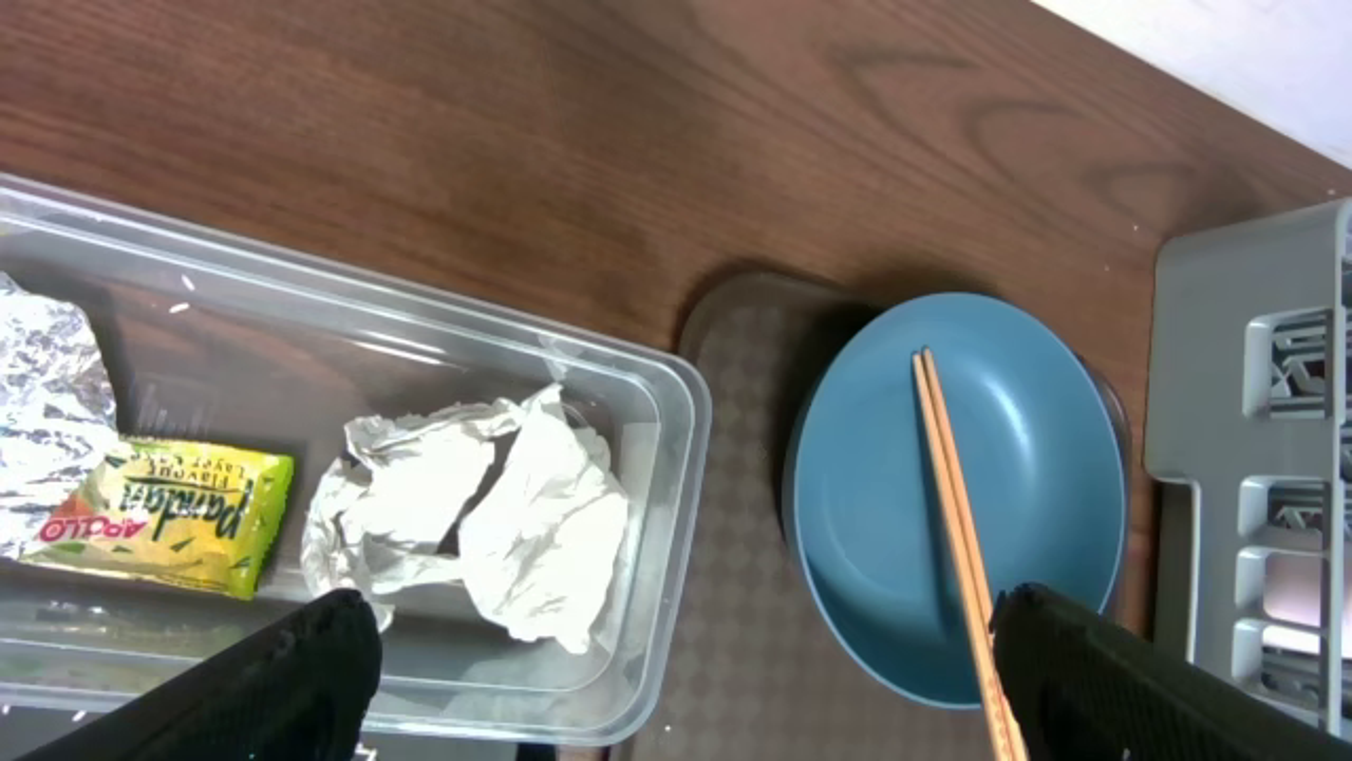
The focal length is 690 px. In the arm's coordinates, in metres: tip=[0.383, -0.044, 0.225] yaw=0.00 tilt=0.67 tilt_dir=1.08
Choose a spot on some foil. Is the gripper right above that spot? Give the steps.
Foil: at (58, 411)
Going straight down, the gripper lands at: (507, 520)
Gap right in the image: about -0.160 m
Gap up in the image: about 0.041 m
Image right, in the arm's axes = (cos(yaw), sin(yaw)) = (cos(0.00), sin(0.00)) = (1.000, 0.000)
Image up, in the arm's axes = (-sin(yaw), cos(yaw)) = (0.000, 1.000)
Move = gap right * image right + gap up * image up = -0.160 * (1.000, 0.000) + 0.041 * (0.000, 1.000) = (-0.160, 0.041) m
Target = tip + move = (0.383, -0.044) + (-0.160, 0.041) = (0.223, -0.003) m
Length of the move = sqrt((-0.160)^2 + 0.041^2) = 0.165 m
Lined up (within 0.02 m)? 0.165 >= 0.02, so no
